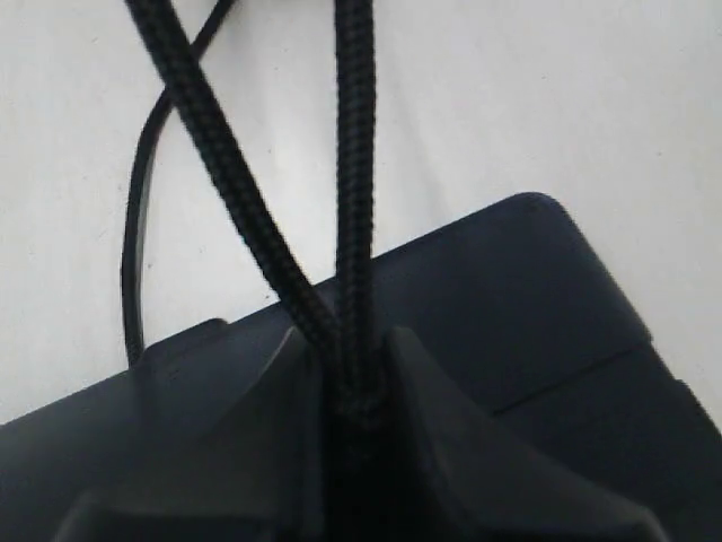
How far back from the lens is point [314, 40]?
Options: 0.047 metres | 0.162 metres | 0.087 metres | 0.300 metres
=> 0.300 metres
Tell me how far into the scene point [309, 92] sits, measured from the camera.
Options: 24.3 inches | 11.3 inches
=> 11.3 inches
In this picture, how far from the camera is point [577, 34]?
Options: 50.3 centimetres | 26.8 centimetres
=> 26.8 centimetres
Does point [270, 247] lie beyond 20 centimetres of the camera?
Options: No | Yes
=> No
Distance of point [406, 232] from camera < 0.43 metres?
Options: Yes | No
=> Yes
